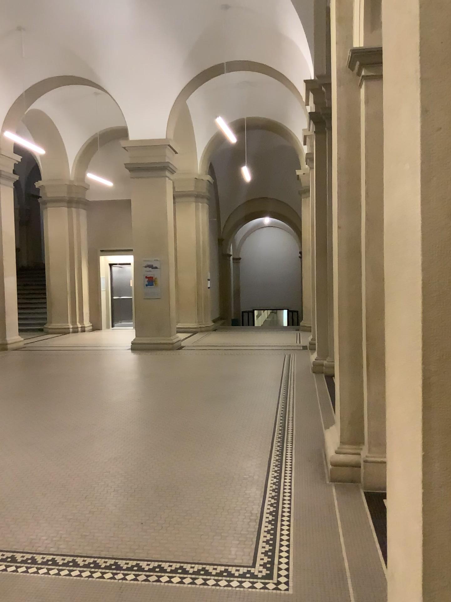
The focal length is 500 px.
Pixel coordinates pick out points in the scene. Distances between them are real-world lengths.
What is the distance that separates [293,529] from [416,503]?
1.99 metres

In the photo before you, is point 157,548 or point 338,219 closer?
point 157,548

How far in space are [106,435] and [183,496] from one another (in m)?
1.60

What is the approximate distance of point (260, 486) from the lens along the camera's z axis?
146 inches

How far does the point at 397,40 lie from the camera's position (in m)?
1.54

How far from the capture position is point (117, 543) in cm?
297

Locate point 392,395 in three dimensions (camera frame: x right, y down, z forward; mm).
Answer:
(487, 292, 1448)

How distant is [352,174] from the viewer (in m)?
3.76

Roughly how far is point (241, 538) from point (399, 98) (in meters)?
2.58

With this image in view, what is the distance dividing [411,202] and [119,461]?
3.65 m

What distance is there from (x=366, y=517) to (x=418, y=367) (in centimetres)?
224

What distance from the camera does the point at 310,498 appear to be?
11.5ft

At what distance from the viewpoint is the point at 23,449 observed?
4.53m

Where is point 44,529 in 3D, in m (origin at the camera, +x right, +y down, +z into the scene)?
(-1.14, 1.48, 3.15)

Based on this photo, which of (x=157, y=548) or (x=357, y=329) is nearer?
(x=157, y=548)

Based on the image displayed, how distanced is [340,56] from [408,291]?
3115 millimetres

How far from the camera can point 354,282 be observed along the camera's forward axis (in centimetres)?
376

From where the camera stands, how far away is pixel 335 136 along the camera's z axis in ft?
12.8

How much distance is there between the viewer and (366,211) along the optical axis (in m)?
3.63

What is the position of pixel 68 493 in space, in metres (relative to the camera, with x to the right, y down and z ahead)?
(-1.14, 1.46, 3.65)
